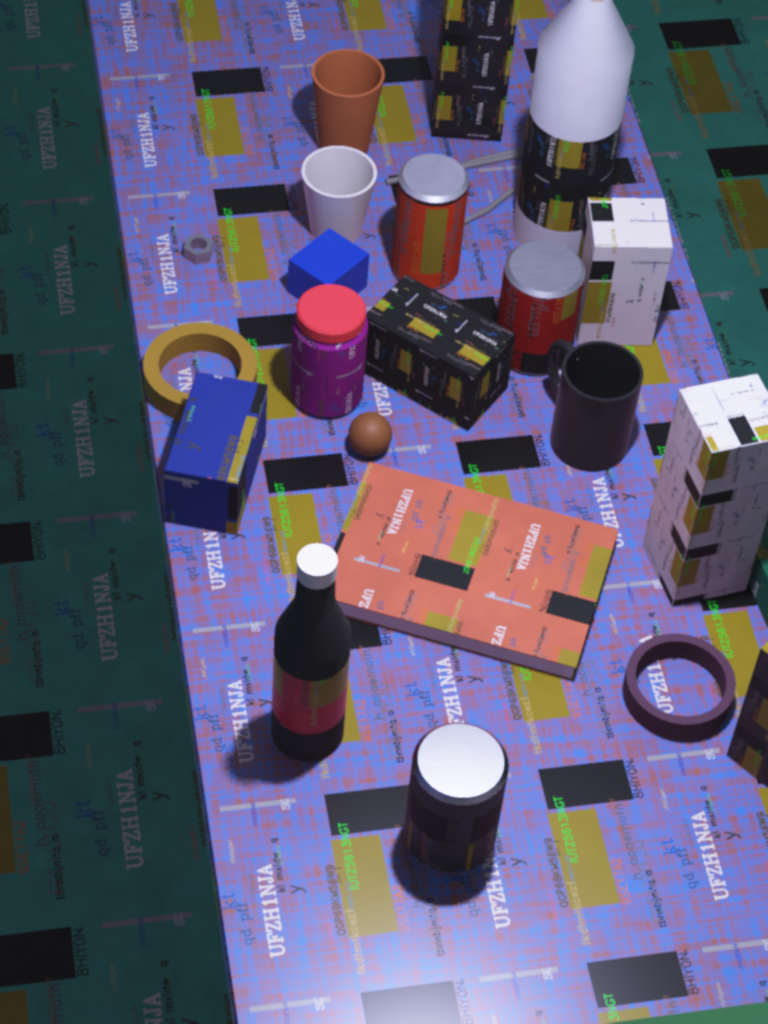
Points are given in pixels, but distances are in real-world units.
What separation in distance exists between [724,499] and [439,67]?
624mm

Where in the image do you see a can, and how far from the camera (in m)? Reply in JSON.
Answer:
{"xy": [540, 301], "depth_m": 2.081}

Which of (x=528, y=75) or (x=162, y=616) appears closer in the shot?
(x=528, y=75)

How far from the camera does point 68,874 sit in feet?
9.090

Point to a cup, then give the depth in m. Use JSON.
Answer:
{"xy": [346, 97], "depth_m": 2.246}

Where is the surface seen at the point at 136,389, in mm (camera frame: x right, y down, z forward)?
(-350, -173, 3262)

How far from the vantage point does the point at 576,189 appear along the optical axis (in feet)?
7.167

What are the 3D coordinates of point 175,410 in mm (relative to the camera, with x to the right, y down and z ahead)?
(-189, -92, 2092)

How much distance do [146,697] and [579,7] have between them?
3.975 ft

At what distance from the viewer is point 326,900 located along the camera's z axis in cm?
180.2

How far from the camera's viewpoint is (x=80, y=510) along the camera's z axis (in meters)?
3.120

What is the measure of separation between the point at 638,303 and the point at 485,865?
592 mm

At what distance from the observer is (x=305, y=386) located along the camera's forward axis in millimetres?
2084

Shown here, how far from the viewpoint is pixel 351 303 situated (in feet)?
6.718

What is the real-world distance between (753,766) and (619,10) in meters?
2.225

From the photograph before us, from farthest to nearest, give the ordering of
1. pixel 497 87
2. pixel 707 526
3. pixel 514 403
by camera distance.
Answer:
pixel 497 87 > pixel 514 403 > pixel 707 526

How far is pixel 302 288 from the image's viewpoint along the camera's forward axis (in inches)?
86.21

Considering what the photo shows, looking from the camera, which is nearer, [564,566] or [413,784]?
[413,784]

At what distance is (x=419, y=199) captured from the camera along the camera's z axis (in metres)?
2.131
